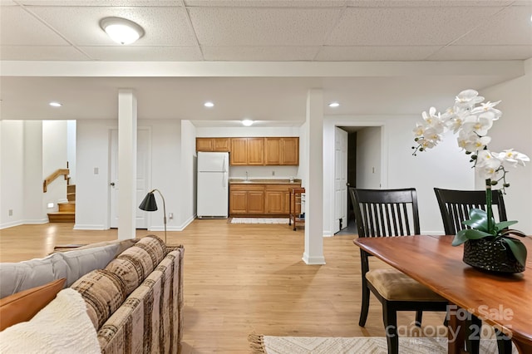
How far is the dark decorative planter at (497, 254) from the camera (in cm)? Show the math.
Edge pixels: (462, 254), (525, 259)
Real span: about 25.1 cm
Span in pixels = sqrt((525 - 462)^2 + (259 - 254)^2) = 63 px
Focal length: about 240 px
Depth = focal length * real span / span in pixels = 240 * 25.1 / 63 = 95.6 cm
